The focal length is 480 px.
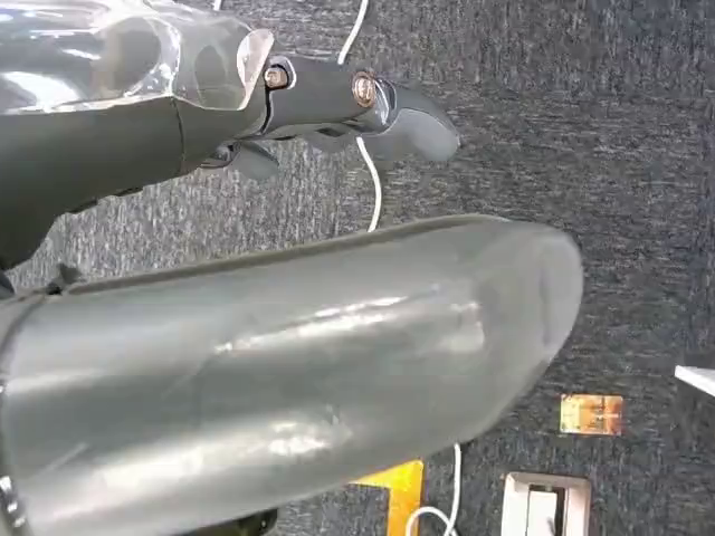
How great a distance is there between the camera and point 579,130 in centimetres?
69.5

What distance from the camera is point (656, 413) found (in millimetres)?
680

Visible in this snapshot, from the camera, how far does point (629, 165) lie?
2.267ft

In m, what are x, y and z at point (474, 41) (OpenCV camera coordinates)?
(0.169, -0.329, 0.702)

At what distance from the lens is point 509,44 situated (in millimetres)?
700

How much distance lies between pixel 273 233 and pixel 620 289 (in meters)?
0.50

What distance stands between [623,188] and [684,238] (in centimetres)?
10.9

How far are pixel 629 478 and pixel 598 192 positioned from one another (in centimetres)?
40.5

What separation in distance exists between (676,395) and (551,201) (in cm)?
32.3

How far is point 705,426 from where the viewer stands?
678 mm

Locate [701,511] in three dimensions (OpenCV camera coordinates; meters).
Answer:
(0.478, 0.341, 0.676)

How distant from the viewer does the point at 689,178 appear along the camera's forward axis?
27.05 inches

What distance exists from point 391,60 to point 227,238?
0.36 metres

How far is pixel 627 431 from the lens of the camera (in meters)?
0.68

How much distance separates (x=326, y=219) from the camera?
70.5 cm

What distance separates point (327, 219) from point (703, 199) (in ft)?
1.74

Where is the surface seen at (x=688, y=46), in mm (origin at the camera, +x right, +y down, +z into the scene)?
(470, -315, 693)

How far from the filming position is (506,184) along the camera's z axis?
0.70 metres
